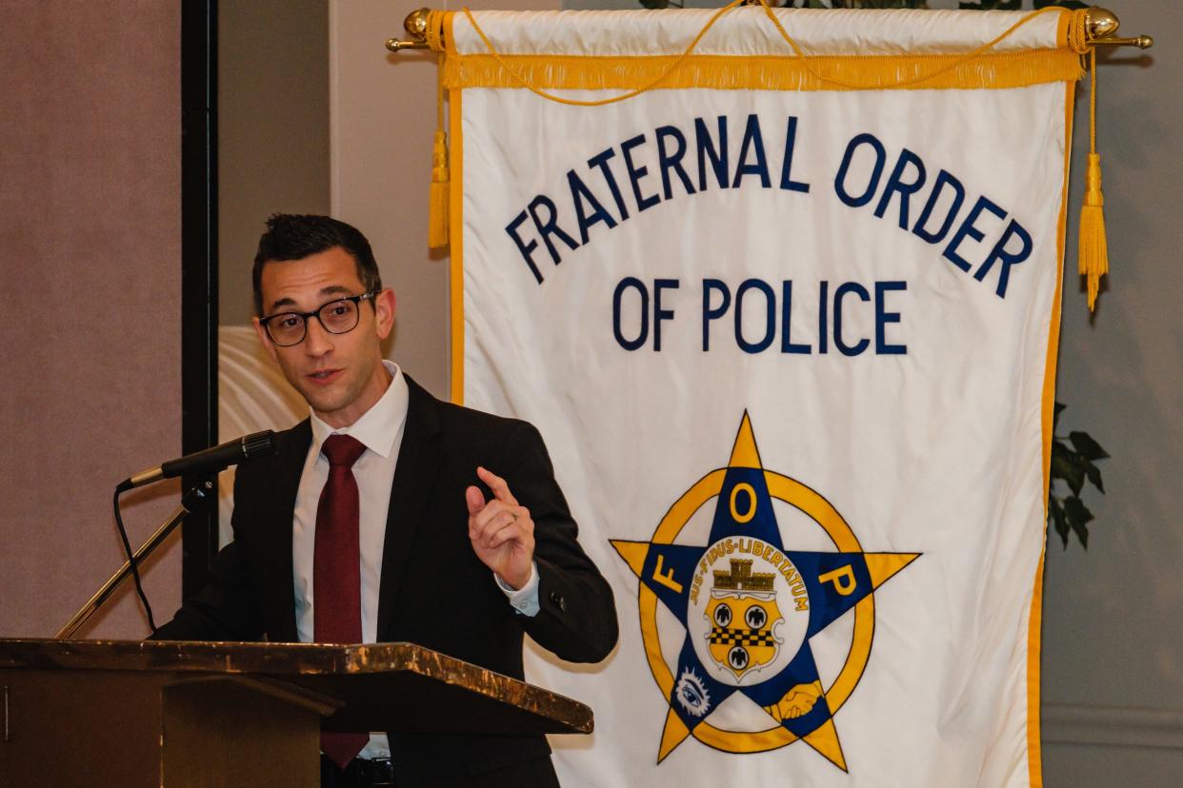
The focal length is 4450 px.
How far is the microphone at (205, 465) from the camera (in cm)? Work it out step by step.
Edges: (116, 492), (272, 440)
Actual size parallel to the image plane ≈ 19.9 cm
Size in pixels = √((272 - 116)² + (492 - 440)²) = 164 px
Depth = focal length · actual size / size in pixels = 4450 · 19.9 / 164 = 540.0 cm
